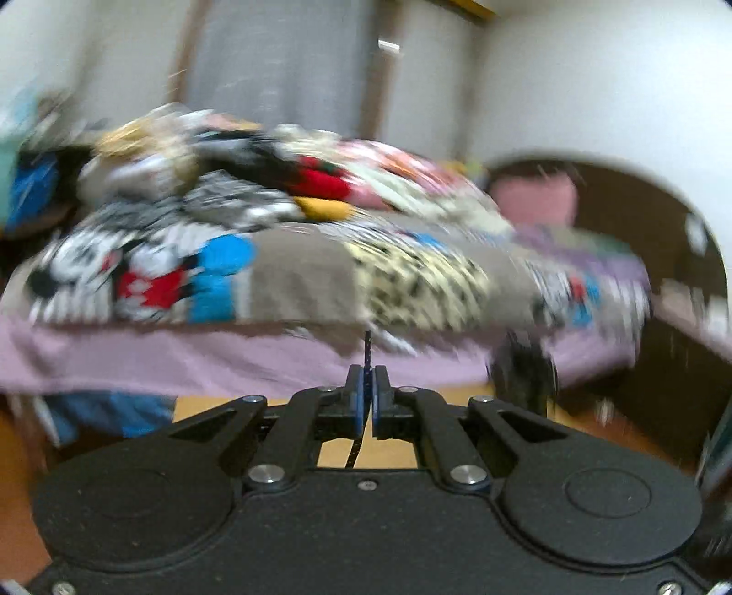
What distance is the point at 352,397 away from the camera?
110 millimetres

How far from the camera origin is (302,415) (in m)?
0.088

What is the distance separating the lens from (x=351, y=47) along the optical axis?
6.345 ft

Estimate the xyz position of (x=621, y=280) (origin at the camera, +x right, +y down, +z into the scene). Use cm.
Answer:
(93.3, -5.3, 100.0)

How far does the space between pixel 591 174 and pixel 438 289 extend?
147.9 cm

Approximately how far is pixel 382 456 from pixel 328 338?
22.0 centimetres

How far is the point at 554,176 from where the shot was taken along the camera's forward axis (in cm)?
166.1

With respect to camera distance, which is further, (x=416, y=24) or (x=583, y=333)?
(x=416, y=24)

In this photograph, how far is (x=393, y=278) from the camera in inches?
23.06

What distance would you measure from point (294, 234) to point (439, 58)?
2593mm

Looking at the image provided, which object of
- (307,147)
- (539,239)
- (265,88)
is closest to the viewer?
(307,147)

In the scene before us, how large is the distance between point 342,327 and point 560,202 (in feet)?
5.069

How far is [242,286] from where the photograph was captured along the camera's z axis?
477 mm

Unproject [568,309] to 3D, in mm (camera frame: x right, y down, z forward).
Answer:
(555, 40, 825)

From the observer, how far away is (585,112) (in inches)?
59.13

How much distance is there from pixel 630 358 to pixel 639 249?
0.502 m

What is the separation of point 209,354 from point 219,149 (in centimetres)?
36.4

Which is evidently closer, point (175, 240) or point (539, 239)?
point (175, 240)

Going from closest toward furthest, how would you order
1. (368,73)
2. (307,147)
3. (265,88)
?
(307,147)
(265,88)
(368,73)

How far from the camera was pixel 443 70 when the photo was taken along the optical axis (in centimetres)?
231.9

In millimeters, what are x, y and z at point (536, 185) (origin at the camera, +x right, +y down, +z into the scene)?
(977, -638, 1734)

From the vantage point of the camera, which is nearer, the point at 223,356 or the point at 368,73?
the point at 223,356

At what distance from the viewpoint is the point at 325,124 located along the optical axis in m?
2.085
